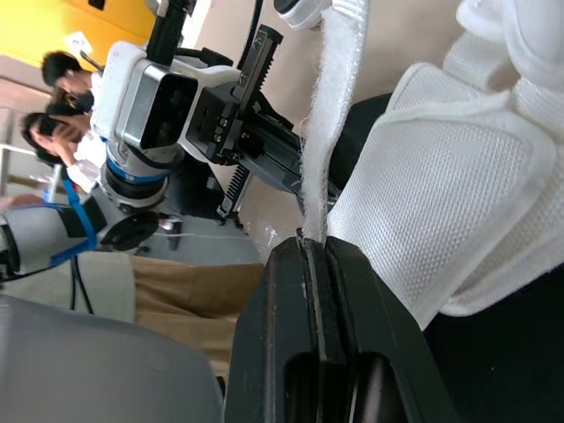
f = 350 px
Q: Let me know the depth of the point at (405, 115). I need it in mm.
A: roughly 140 millimeters
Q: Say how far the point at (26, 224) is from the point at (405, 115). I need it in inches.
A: roughly 13.4 inches
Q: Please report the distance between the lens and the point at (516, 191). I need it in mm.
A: roughly 96 millimeters
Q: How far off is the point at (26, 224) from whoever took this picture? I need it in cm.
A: roughly 31.2 centimeters
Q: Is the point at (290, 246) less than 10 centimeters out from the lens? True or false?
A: true
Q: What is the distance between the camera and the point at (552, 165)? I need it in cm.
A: roughly 9.1 centimeters
